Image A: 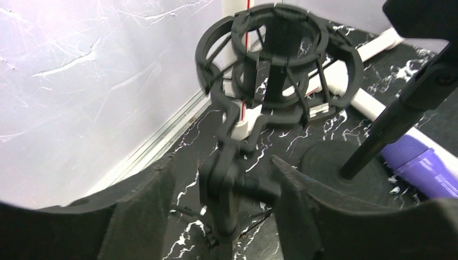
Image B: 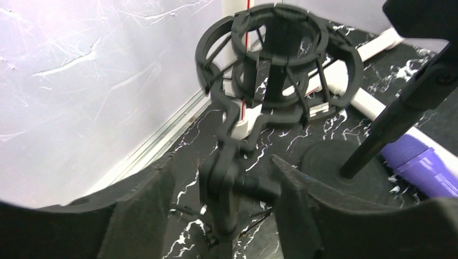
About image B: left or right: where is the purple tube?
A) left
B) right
B)
